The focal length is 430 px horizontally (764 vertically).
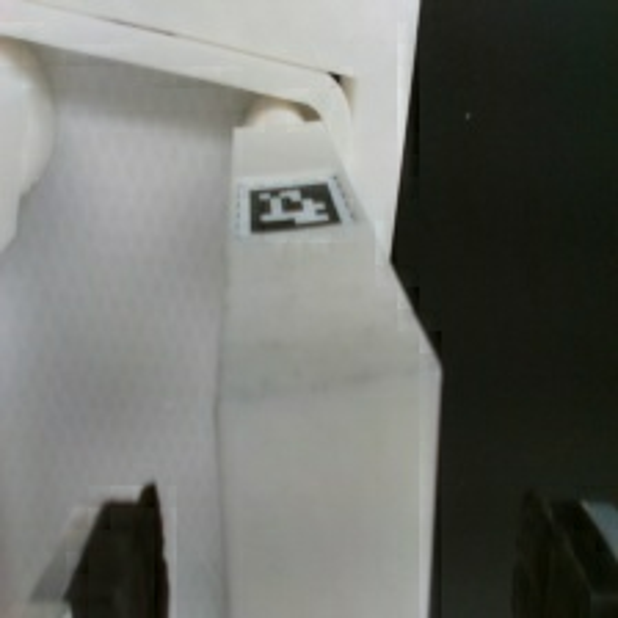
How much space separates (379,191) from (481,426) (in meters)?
0.114

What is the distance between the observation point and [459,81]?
0.195 m

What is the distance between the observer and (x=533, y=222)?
21.5 centimetres

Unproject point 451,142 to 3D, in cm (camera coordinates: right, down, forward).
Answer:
(6.3, -4.2, 20.0)

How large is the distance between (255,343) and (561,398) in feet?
0.753

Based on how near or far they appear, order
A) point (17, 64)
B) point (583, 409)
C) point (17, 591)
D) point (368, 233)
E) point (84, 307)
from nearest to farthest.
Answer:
point (368, 233) < point (17, 64) < point (84, 307) < point (17, 591) < point (583, 409)

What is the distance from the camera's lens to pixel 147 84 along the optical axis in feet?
0.572

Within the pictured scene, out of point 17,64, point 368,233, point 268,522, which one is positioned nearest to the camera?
point 268,522

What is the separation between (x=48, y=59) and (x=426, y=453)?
0.560 ft

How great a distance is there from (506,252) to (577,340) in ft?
0.182

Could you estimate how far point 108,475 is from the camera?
20.8cm

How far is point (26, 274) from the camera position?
0.183m

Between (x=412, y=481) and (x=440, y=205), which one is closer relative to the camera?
(x=412, y=481)

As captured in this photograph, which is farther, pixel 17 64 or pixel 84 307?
pixel 84 307

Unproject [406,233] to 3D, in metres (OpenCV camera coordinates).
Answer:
(0.044, -0.019, 0.207)

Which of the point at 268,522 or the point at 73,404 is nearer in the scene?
the point at 268,522

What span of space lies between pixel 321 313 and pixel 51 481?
0.188 meters

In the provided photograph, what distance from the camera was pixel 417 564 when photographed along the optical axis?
6.7 cm

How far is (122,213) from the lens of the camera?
0.184 metres

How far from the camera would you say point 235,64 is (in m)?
0.152

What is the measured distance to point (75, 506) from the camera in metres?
0.209

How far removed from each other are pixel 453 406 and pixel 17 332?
0.682 ft

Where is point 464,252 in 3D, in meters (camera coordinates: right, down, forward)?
(0.074, -0.014, 0.213)
